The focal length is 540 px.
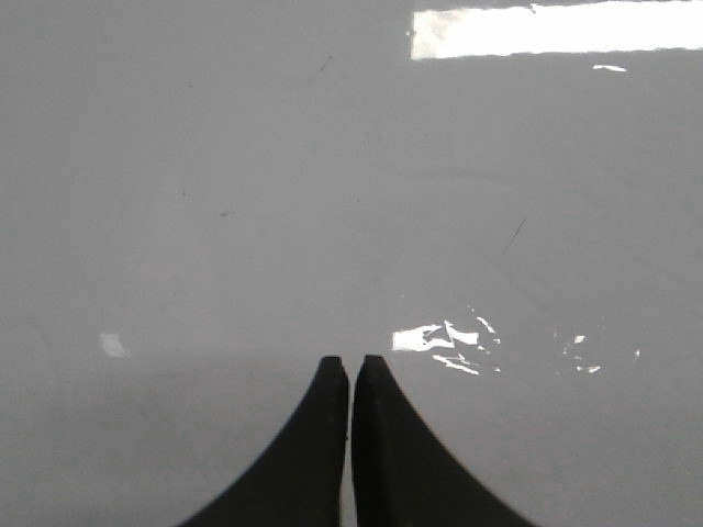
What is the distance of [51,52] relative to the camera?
0.706 ft

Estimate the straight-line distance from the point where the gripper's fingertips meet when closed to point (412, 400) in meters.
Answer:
0.078

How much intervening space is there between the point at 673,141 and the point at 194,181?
0.596 feet

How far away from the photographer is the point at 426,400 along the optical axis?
18.7 cm

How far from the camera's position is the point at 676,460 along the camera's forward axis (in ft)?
0.588

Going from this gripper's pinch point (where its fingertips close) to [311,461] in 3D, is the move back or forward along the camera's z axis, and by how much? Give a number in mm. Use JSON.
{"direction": "back", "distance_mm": 42}

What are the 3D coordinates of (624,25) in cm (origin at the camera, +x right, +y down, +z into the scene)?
(10.9, -8.6, 21.9)

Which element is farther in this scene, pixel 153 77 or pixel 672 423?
pixel 153 77

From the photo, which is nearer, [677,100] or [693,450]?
[693,450]

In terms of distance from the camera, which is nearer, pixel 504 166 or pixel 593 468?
pixel 593 468

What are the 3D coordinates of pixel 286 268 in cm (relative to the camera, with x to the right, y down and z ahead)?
(-2.4, 1.0, 19.8)

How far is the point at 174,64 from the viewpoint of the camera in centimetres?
21.5

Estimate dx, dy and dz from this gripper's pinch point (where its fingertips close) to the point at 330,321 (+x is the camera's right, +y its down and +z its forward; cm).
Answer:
(-0.8, -0.4, 7.8)

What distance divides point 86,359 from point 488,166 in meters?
0.162

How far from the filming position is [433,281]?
19.6cm

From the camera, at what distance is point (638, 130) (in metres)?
0.208

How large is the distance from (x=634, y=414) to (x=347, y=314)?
0.334 ft

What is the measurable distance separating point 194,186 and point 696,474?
0.199 metres

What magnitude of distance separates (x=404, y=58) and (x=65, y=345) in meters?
0.166

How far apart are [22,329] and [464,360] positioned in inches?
6.15

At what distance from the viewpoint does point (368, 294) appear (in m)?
0.196

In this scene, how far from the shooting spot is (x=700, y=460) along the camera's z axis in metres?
0.179

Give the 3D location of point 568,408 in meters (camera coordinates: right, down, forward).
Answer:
(0.073, 0.057, 0.184)

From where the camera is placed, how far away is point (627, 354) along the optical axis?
0.615 feet

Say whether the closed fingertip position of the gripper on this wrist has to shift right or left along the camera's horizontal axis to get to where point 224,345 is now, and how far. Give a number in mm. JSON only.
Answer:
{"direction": "left", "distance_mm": 45}
